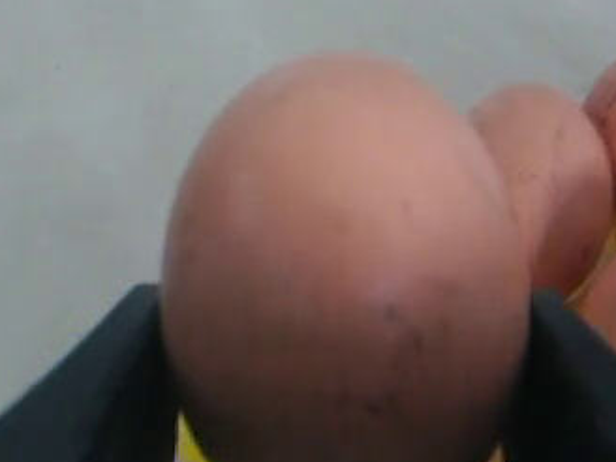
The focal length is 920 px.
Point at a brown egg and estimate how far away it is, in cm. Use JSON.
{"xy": [346, 275], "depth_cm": 9.0}
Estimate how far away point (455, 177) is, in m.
0.098
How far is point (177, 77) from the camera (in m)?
0.361
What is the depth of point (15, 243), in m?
0.308
